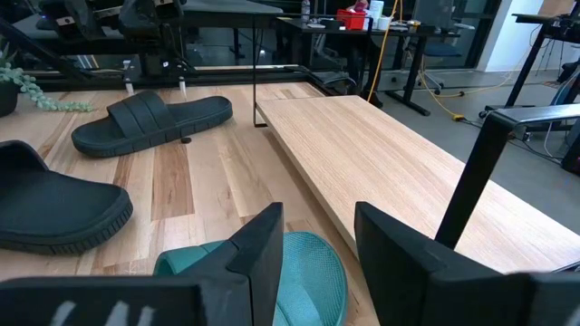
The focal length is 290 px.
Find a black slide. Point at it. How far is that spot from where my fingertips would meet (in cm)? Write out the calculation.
Where the fingertips would meet: at (322, 213), depth ≈ 10.9 cm
Black slide: at (143, 123), depth ≈ 40.7 cm
Ahead = object depth - fingertip depth = 40.7 - 10.9 = 29.8 cm
Right of the fingertips ≈ -22.1 cm
Down from the fingertips ≈ -7.5 cm
Distance = √(ahead² + right² + down²) = √(29.8² + (-22.1)² + (-7.5)²) = 37.9 cm
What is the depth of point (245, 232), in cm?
7.9
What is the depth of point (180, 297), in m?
0.035
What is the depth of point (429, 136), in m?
2.732
